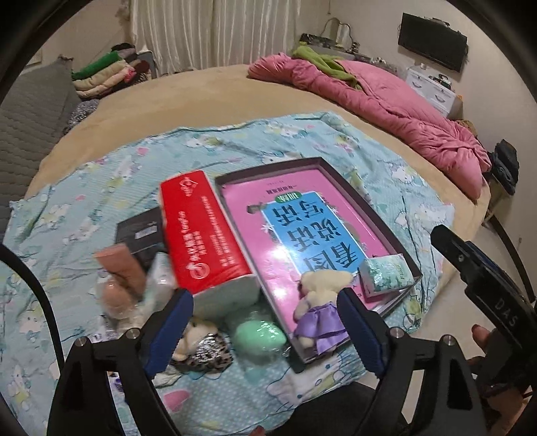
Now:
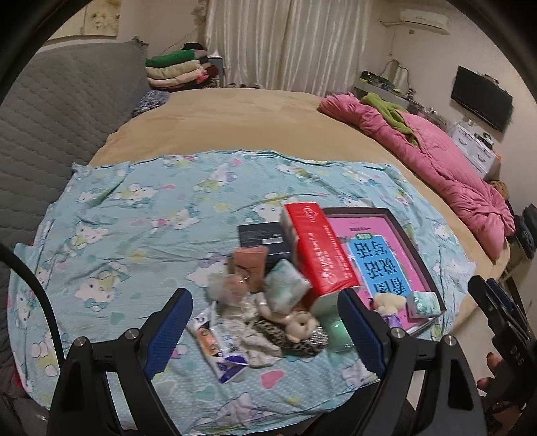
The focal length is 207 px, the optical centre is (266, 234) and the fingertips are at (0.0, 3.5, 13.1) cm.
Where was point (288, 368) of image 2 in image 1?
[192, 387]
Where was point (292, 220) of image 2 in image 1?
[164, 200]
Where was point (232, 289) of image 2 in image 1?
[107, 300]
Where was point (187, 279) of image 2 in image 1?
[89, 294]
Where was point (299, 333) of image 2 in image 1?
[181, 348]
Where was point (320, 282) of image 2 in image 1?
[186, 278]
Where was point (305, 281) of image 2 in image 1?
[164, 280]
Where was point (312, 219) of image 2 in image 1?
[188, 192]
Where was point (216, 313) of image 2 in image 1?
[109, 328]
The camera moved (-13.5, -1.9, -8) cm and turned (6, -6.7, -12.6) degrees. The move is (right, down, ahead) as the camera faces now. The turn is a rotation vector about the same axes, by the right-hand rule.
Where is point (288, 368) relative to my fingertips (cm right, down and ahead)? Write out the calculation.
In image 1: (192, 387)
Lens distortion: too large to triangulate
Estimated depth ≈ 25.2 cm
Right of the camera ≈ 3.1 cm
Down from the camera ≈ 19.4 cm
Offset = (right, down, depth) - fingertips = (3.1, 19.4, 25.2) - (0.0, 3.5, 13.1) = (3.1, 15.9, 12.1) cm
Would the fingertips close on that exact spot? no
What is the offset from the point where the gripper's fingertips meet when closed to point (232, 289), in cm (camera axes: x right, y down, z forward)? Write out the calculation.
In image 1: (107, 300)
Lens distortion: too large to triangulate
Estimated depth ≈ 27.8 cm
Right of the camera ≈ -4.7 cm
Down from the camera ≈ 7.7 cm
Offset = (right, down, depth) - fingertips = (-4.7, 7.7, 27.8) - (0.0, 3.5, 13.1) = (-4.7, 4.2, 14.7) cm
Would the fingertips close on that exact spot? no
